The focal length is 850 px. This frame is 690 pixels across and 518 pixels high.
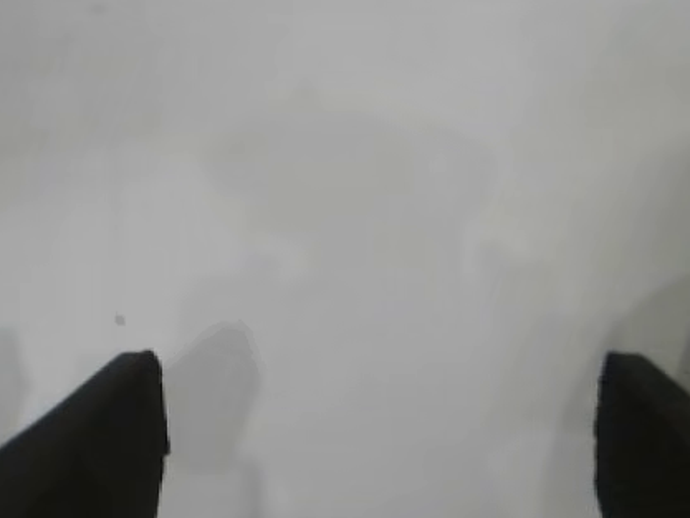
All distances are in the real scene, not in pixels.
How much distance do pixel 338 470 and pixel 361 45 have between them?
14.2 centimetres

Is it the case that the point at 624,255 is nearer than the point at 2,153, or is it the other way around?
the point at 2,153

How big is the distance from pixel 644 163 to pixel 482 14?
0.09 meters

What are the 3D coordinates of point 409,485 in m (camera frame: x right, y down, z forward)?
(0.021, 0.072, 0.276)

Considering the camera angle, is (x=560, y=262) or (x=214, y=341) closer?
(x=214, y=341)

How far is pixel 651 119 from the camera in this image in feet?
1.12

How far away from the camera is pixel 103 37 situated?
25.8 centimetres

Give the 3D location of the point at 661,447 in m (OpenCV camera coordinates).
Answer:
(0.037, 0.022, 0.100)

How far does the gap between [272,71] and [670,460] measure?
0.21 m

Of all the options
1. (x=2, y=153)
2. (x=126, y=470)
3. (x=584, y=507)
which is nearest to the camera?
(x=126, y=470)

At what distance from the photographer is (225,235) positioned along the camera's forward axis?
0.26 metres

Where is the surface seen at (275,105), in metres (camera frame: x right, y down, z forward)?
(-0.023, -0.050, 0.278)

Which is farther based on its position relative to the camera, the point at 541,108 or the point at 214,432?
the point at 541,108

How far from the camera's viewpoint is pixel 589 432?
0.31 m

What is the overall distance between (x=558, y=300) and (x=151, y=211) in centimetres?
14.9

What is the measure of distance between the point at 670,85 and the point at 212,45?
19.4 centimetres

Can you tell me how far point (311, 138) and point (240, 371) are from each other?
79 millimetres

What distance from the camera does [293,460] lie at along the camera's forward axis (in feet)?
0.86

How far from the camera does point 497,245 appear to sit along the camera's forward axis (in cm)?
30.4

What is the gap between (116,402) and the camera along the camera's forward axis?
10.5 centimetres

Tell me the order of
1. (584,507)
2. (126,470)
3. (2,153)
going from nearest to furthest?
(126,470)
(2,153)
(584,507)

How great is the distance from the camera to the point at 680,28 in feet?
1.18

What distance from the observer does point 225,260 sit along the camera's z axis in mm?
263
